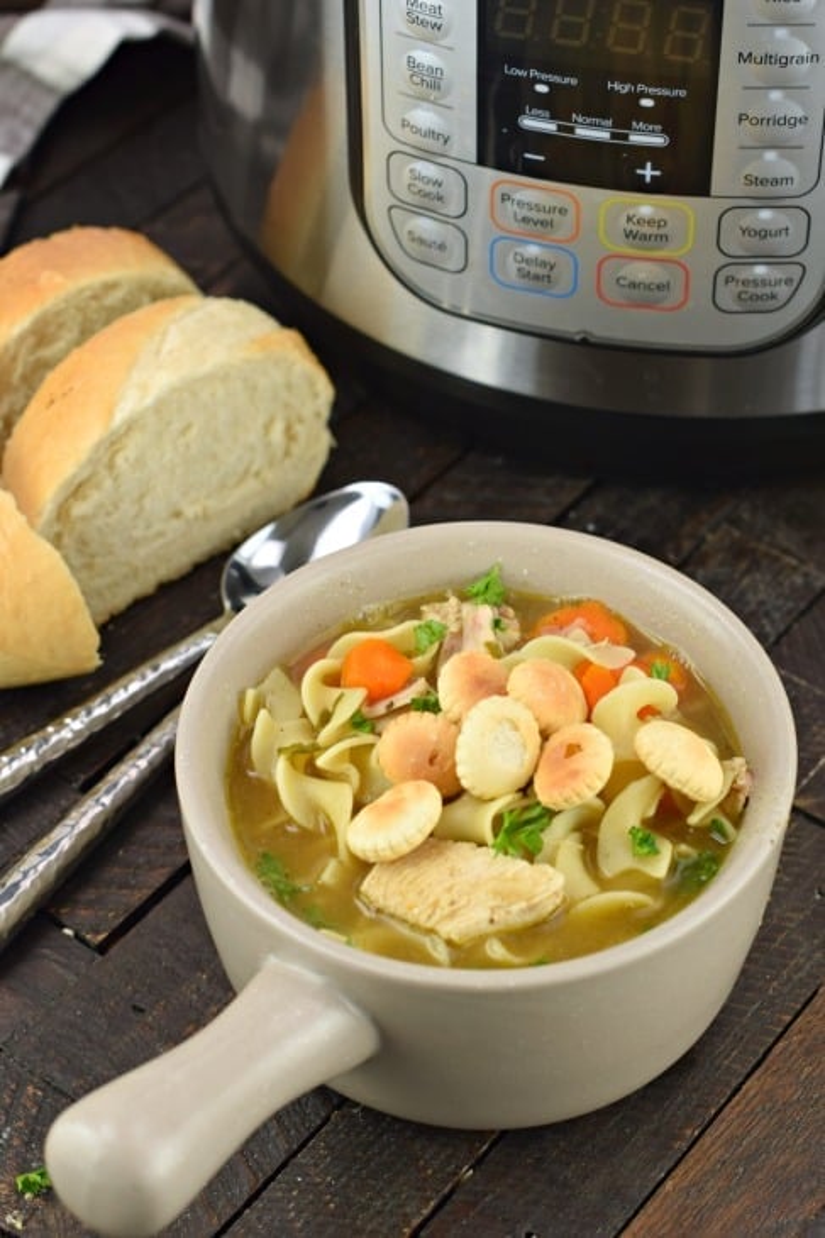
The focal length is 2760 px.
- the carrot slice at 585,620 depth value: 25.8 in.
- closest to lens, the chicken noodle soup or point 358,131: The chicken noodle soup.
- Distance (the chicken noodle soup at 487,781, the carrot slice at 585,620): 2.8 in.
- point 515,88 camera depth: 26.9 in.
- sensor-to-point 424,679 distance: 25.1 in.
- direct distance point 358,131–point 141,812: 7.3 in.
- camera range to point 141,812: 27.4 in.
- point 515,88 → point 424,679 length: 6.0 in.
